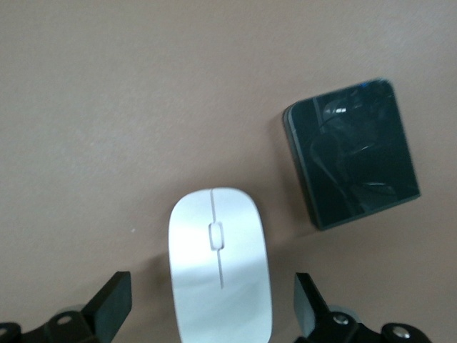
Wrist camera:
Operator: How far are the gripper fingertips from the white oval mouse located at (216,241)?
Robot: 23 millimeters
